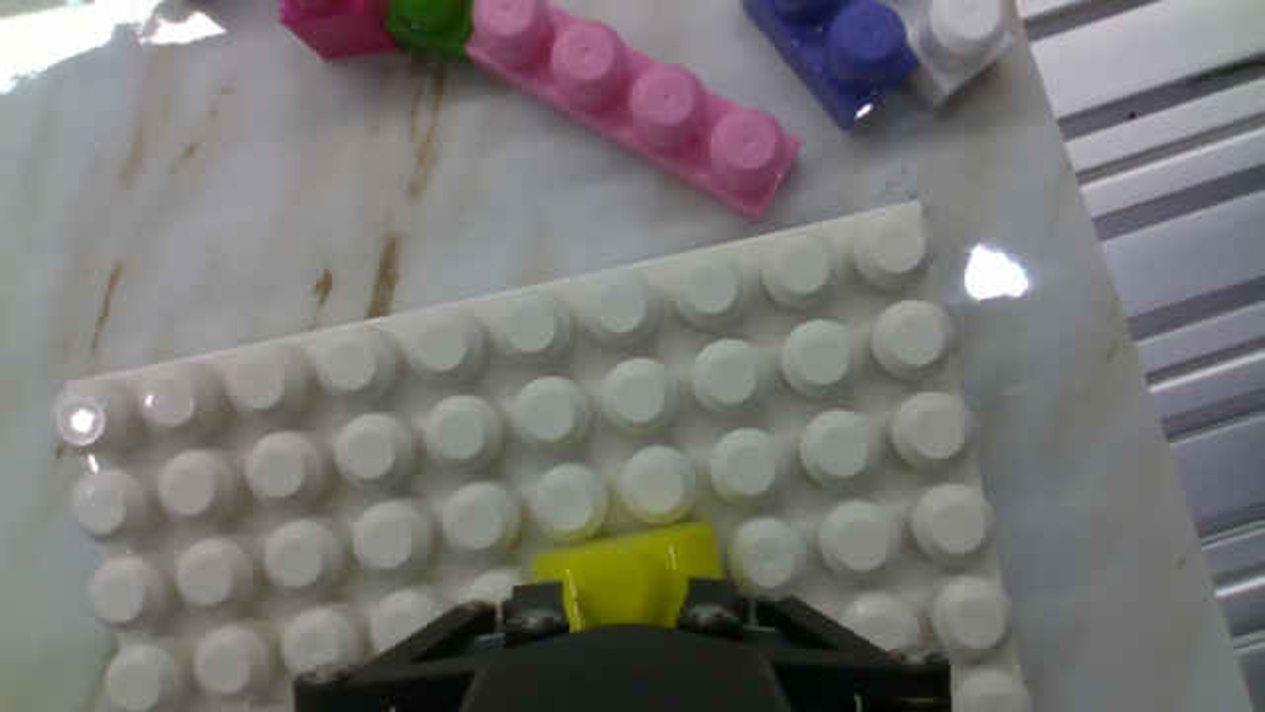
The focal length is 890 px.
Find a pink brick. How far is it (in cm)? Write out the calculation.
Position in the image: (635, 97)
Opposite edges: (604, 135), (647, 57)
Span in the image = sqrt((647 - 604)**2 + (135 - 57)**2) = 89 px
Actual span ~ 3.2 cm
Distance = focal length * actual span / span in the image = 890 * 3.2 / 89 = 32.0 cm
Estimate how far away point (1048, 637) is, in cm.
33.7
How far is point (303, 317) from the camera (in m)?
0.35
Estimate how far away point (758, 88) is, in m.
0.35
